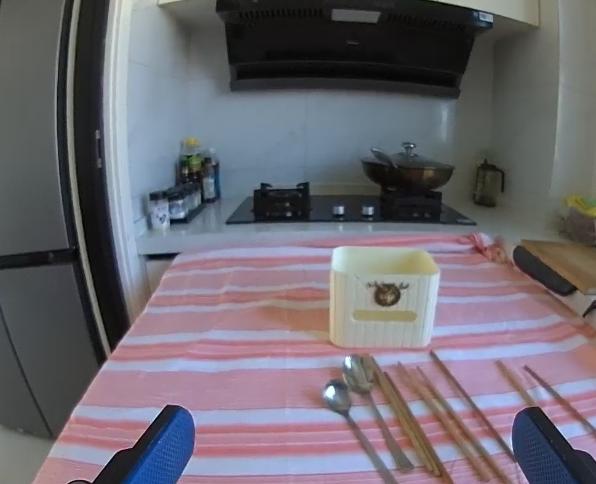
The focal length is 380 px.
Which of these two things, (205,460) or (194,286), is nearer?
(205,460)

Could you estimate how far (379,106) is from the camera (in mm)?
1449

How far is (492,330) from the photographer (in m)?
0.582

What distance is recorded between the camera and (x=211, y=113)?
1.463 metres

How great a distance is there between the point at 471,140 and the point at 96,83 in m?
1.397

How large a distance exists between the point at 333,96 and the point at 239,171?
48.2cm

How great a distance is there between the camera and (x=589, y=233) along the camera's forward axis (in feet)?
2.896

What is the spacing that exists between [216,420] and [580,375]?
53.3cm

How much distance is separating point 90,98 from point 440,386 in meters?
0.999

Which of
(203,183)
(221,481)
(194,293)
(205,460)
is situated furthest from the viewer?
(203,183)

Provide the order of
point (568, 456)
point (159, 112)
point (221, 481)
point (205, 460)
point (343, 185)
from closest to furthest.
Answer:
point (568, 456), point (221, 481), point (205, 460), point (159, 112), point (343, 185)

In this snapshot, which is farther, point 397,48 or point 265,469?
point 397,48

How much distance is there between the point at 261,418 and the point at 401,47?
4.242ft

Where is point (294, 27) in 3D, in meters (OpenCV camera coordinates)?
(-0.035, -0.758, 1.187)

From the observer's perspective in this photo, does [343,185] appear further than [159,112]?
Yes

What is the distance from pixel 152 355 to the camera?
0.552 m

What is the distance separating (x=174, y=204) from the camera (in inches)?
43.84

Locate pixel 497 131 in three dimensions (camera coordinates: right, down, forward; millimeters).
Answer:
(798, -484, 1370)

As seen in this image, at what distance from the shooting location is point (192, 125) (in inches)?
58.02

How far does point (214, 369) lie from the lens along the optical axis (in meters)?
0.516

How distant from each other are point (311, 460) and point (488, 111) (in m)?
1.557

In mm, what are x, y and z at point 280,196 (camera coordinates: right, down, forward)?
(-60, -149, 1238)

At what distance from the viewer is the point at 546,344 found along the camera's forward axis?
1.727ft
